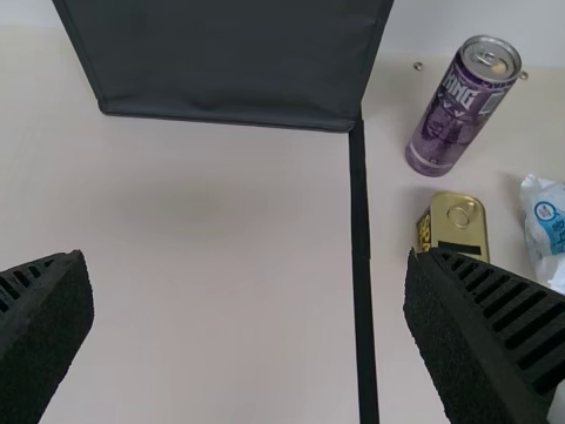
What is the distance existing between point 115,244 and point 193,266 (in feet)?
0.265

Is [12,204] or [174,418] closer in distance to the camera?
[174,418]

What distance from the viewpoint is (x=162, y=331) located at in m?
0.421

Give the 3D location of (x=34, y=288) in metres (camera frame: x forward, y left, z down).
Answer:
(0.091, 0.050, 0.015)

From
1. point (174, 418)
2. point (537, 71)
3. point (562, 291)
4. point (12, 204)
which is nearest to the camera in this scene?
point (174, 418)

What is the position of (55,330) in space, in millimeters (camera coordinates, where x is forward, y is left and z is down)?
(92, 46, 24)

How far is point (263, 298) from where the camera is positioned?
44.2 cm

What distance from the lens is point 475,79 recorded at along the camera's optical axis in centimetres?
39.9

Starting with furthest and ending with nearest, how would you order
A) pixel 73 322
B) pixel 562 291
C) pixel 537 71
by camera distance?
pixel 537 71, pixel 562 291, pixel 73 322

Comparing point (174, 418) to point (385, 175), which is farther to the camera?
point (385, 175)

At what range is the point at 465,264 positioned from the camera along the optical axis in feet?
0.331

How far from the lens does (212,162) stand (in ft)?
1.671

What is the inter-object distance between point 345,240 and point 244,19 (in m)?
0.232

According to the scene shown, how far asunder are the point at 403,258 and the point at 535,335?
40.6 centimetres

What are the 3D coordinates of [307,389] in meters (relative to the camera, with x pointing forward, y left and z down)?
(0.406, -0.022, 0.159)

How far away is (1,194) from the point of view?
0.474 metres

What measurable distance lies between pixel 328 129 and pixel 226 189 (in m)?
0.139

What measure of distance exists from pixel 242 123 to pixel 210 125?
0.036 metres

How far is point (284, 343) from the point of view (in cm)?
42.4

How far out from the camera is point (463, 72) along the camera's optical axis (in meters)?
0.403

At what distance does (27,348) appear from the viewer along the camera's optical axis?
8.1 centimetres

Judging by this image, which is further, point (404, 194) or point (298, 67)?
point (404, 194)

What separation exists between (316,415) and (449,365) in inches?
13.51
